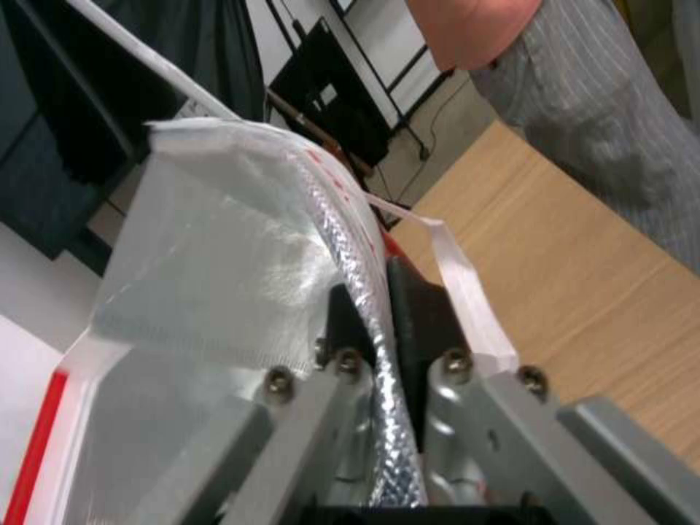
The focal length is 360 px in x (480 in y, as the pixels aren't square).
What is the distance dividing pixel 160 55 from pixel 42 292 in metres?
0.53

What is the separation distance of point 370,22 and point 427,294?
8.634 feet

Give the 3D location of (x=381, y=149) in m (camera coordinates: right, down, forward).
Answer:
(0.231, -0.658, 2.715)

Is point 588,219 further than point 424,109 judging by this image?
No

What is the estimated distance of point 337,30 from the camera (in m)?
2.39

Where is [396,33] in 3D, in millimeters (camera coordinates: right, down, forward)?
(316, -1220, 2490)

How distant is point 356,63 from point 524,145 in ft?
7.22

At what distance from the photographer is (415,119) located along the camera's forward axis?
2691 mm

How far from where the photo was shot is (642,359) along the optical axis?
0.971 ft

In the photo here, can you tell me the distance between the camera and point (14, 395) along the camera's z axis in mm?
709

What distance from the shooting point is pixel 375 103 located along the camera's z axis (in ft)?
8.56

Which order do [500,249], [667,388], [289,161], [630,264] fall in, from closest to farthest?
[289,161] < [667,388] < [630,264] < [500,249]

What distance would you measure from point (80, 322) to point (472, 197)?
0.82 m

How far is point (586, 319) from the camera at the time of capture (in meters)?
0.34

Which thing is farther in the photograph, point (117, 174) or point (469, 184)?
point (117, 174)

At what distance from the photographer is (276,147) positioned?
0.14 m

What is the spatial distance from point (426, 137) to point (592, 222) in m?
2.14

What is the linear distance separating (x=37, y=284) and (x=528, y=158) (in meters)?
0.94

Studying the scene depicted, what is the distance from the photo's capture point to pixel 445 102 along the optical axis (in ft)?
8.18

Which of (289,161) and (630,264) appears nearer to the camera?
(289,161)

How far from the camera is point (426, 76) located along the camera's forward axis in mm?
2663

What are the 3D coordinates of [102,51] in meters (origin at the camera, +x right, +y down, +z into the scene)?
(-0.679, -0.433, 0.948)

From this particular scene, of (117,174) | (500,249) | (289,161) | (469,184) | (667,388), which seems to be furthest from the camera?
(117,174)
